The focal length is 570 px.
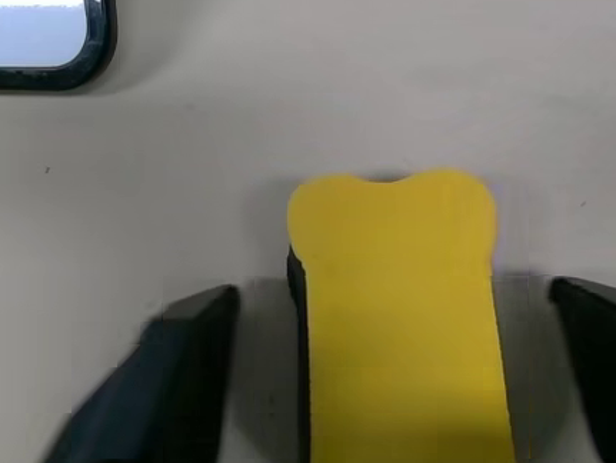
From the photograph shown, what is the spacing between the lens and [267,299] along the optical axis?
0.350 feet

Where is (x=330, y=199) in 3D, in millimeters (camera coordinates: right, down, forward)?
(4, -5, 94)

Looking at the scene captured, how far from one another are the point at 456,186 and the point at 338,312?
0.102 ft

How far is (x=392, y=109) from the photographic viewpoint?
0.370 feet

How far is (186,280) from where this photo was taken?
4.23 inches

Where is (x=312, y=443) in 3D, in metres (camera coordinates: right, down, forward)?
(0.001, 0.031, 0.081)

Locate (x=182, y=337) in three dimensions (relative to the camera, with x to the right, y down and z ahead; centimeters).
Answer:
(-1.7, 1.5, 7.8)

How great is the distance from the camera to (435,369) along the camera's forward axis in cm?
8.3

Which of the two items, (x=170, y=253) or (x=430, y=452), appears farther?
(x=170, y=253)

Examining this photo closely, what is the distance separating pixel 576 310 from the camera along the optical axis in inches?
3.65

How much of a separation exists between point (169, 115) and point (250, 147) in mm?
17

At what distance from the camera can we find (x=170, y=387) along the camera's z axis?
2.73 inches

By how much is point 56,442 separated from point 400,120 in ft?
0.267

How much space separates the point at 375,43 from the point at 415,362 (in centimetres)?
6.5

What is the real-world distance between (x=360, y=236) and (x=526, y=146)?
0.044 m

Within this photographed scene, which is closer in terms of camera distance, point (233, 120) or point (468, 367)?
point (468, 367)

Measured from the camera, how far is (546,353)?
0.341 ft

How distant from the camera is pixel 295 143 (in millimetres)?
112

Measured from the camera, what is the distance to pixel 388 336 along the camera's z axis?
8.5 centimetres

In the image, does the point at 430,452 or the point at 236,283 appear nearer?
the point at 430,452
